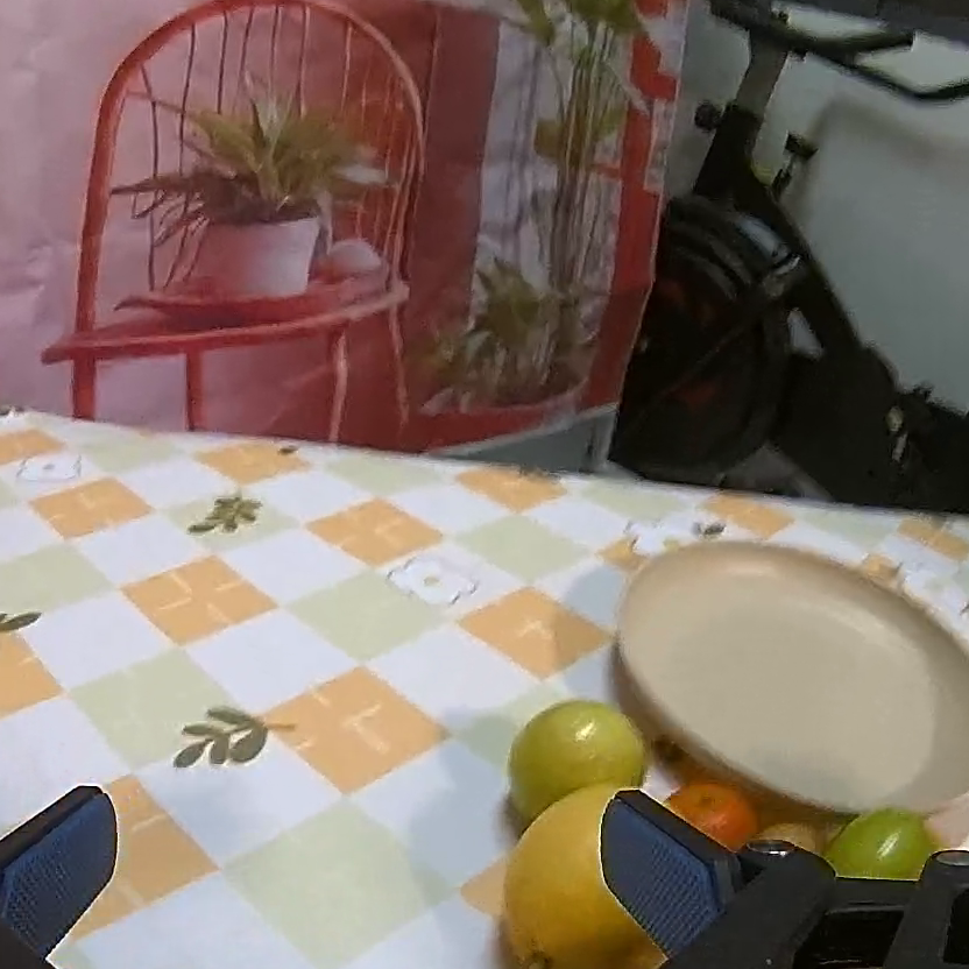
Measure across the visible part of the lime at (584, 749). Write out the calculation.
Real size: about 4.7 cm
Edges: (509, 776), (638, 730)
Apparent size = sqrt((638 - 509)^2 + (776 - 730)^2) = 137 px
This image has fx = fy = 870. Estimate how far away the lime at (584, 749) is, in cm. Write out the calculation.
Distance = focal length * real size / apparent size = 870 * 4.7 / 137 = 29.8 cm
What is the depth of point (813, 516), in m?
0.52
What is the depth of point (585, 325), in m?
1.24
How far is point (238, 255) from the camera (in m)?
0.85
